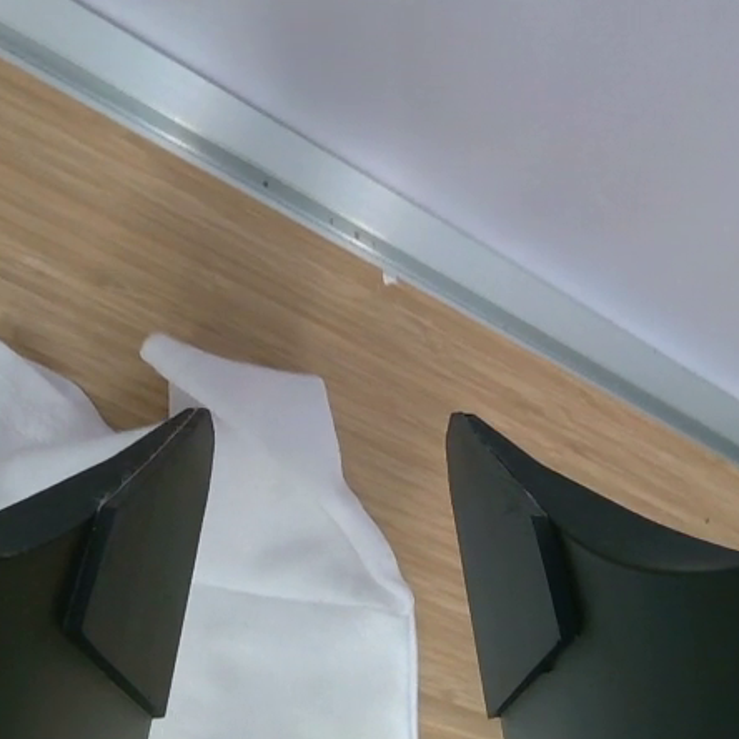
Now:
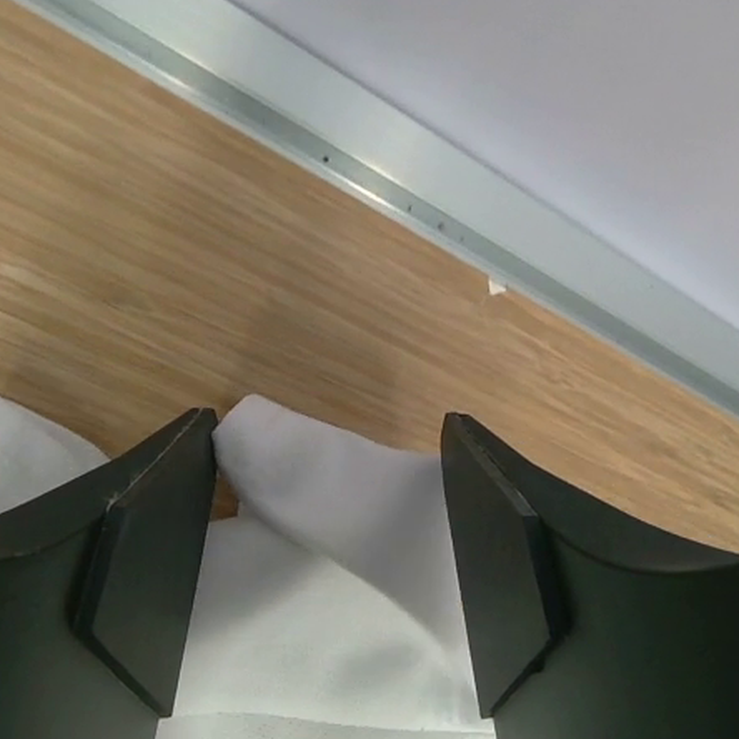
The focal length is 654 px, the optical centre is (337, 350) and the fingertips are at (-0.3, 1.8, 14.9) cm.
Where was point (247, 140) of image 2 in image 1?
[200, 172]
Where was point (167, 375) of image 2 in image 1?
[137, 335]
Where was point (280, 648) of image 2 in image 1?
[219, 534]
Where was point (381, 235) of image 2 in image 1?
[300, 240]
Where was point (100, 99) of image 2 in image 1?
[96, 144]
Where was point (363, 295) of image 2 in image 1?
[285, 283]
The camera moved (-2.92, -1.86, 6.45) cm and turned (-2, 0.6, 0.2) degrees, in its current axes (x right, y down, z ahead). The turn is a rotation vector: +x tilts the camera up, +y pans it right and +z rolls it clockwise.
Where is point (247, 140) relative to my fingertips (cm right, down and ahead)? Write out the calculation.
Same point in image 1: (200, 172)
Lens distortion: small
Corrected for the turn = (200, 172) rotated by (2, -0.6, -0.2) degrees = (191, 147)
Shift in x = 191 − 247 = -56 px
Pixels from centre = 191 − 337 = -146 px
Depth = (focal length × move right − pixels from centre × move ahead) / shift = (654 × (-2.92) − (-146) × 6.45) / (-56) = (-1909.68 − (-941.7)) / (-56) = -967.98 / (-56) = 17.3 cm
Right of the camera = (x − centre x) × depth / focal length = (247 − 337) × 17.3 / 654 = -2.4 cm
Down from the camera = (y − centre y) × depth / focal length = (140 − 350) × 17.3 / 654 = -5.6 cm
From the fingertips = (right, down, depth) − fingertips = (-2.4, -5.6, 17.3) − (-0.3, 1.8, 14.9) = (-2.1, -7.4, 2.4) cm
Between the fingers? no
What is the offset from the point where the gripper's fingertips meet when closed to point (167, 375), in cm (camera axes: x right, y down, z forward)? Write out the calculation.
Same point in image 1: (137, 335)
Lens distortion: small
Corrected for the turn = (137, 335) rotated by (2, -0.6, -0.2) degrees = (129, 313)
Shift in y = 313 − 375 = -62 px
Pixels from centre = 313 − 350 = -37 px
Depth = (focal length × move down − pixels from centre × move ahead) / shift = (654 × (-1.86) − (-37) × 6.45) / (-62) = (-1216.44 − (-238.65)) / (-62) = -977.79 / (-62) = 15.8 cm
Right of the camera = (x − centre x) × depth / focal length = (167 − 337) × 15.8 / 654 = -4.1 cm
Down from the camera = (y − centre y) × depth / focal length = (375 − 350) × 15.8 / 654 = 0.6 cm
From the fingertips = (right, down, depth) − fingertips = (-4.1, 0.6, 15.8) − (-0.3, 1.8, 14.9) = (-3.8, -1.2, 0.9) cm
Between the fingers? maybe
